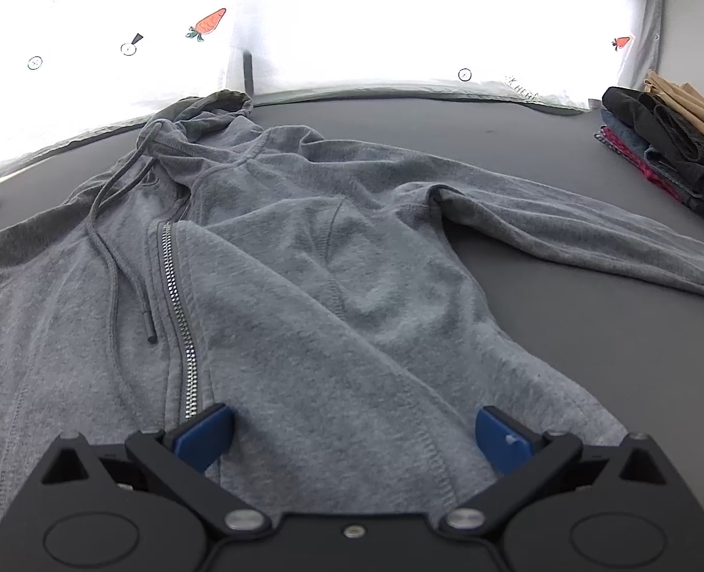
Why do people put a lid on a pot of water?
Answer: So it boils faster
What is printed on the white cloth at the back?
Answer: Carrots and small round drawings
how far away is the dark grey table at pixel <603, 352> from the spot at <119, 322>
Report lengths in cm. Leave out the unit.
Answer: 26.4
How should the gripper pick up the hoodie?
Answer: Pinch the fabric gently, avoiding the zip
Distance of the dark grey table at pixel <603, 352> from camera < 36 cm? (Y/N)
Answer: Y
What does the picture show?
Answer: A robot gripper is over a grey zip-up hoodie spread on a dark grey surface, with a stack of folded clothes at the right and a white printed cloth behind.
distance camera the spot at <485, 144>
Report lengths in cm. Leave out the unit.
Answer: 41.4
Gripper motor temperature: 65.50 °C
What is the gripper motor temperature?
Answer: The gripper motor temperature is 65.50 °C.
